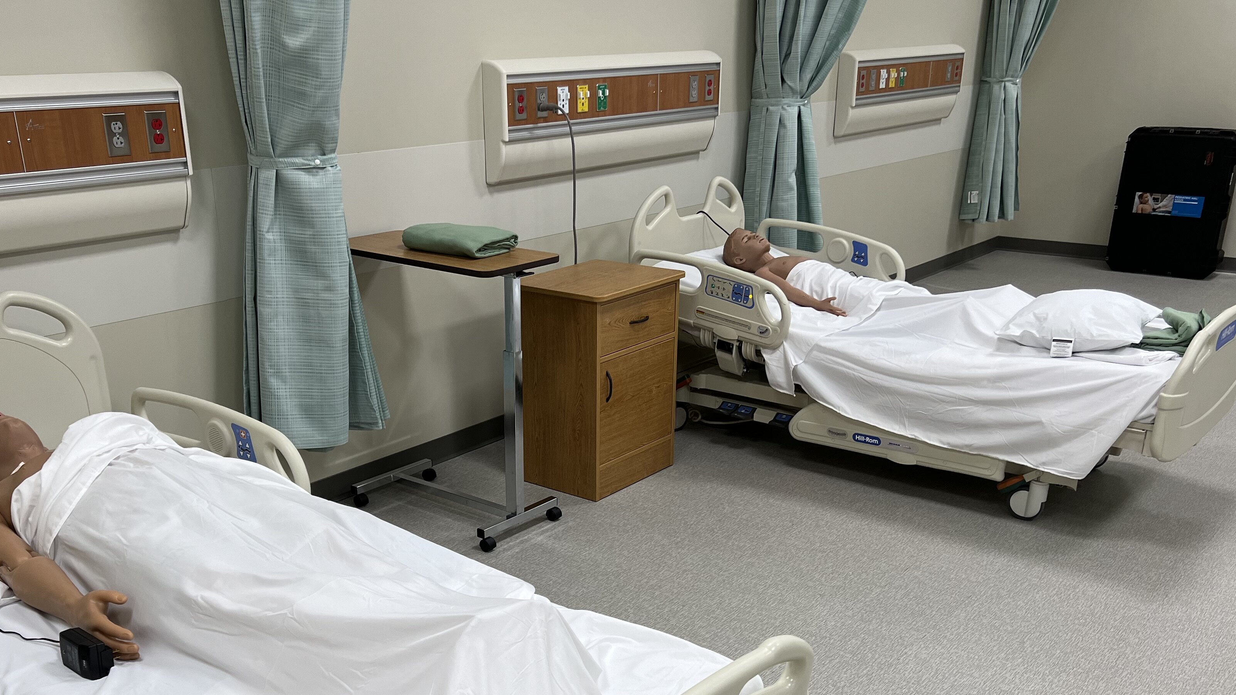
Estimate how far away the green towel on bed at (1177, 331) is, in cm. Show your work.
Edge pixels: (1143, 328), (1203, 327)
Physical span ≈ 19.7 cm
Span in the image = √((1203 − 1143)² + (328 − 327)²) = 60 px
Focal length ≈ 1100 px
Distance = focal length × physical span ÷ span in the image = 1100 × 19.7 ÷ 60 = 361.2 cm
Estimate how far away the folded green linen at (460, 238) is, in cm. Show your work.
Edge pixels: (402, 236), (517, 246)
Physical span ≈ 34.9 cm
Span in the image = √((517 − 402)² + (246 − 236)²) = 115 px
Distance = focal length × physical span ÷ span in the image = 1100 × 34.9 ÷ 115 = 333.8 cm
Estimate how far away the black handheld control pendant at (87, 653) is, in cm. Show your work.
Edge pixels: (60, 654), (114, 654)
Physical span ≈ 9.8 cm
Span in the image = 114 − 60 = 54 px
Distance = focal length × physical span ÷ span in the image = 1100 × 9.8 ÷ 54 = 199.6 cm
